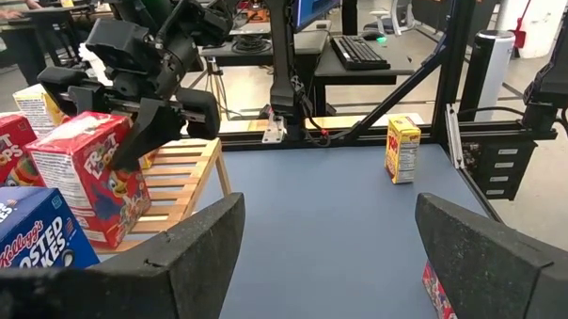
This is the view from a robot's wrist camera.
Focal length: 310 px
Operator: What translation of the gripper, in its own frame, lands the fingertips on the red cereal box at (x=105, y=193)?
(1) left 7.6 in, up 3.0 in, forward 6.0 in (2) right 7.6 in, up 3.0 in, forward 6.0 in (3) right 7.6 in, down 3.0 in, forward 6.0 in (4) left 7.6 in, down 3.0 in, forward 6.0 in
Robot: (4)
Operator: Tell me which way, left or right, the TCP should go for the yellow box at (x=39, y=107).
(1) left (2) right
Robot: (1)
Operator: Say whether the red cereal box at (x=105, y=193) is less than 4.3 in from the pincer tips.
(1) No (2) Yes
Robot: (1)
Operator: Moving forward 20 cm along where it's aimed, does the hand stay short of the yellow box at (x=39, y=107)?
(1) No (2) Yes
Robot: (2)
